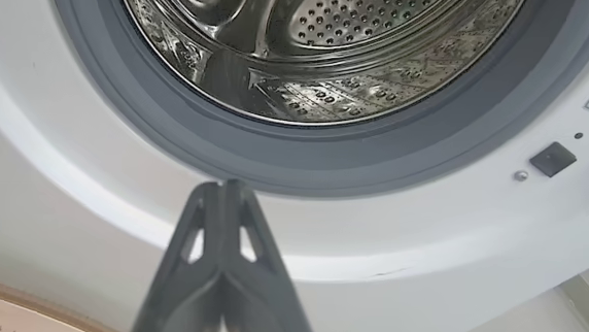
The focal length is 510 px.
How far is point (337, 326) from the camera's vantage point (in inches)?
19.01

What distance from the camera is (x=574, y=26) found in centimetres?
31.6

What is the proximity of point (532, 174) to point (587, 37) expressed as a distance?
105 millimetres

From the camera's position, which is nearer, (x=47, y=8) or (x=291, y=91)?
(x=47, y=8)

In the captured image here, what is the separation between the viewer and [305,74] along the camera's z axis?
2.493 ft

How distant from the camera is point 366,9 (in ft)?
2.401

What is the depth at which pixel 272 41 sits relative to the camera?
760mm

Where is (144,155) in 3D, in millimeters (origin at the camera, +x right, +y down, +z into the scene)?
(-119, -8, 391)

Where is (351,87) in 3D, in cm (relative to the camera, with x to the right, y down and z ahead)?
(7.8, -11.0, 72.6)

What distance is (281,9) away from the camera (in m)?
0.727

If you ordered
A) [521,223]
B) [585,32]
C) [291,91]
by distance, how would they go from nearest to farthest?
[585,32], [521,223], [291,91]

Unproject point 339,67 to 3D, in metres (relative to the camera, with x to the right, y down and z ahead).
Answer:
(0.063, -0.143, 0.753)

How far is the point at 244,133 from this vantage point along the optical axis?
42.1 cm

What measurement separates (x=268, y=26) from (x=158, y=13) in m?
0.161

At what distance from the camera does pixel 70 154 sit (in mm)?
390

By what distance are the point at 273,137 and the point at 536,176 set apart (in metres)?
0.200

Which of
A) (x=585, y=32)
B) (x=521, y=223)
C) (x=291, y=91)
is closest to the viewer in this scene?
(x=585, y=32)

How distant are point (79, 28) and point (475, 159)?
29.1cm

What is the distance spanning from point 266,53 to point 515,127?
1.547 ft

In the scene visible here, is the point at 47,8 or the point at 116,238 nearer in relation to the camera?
the point at 47,8

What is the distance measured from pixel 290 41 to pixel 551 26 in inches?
18.58

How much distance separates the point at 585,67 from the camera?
1.105 ft
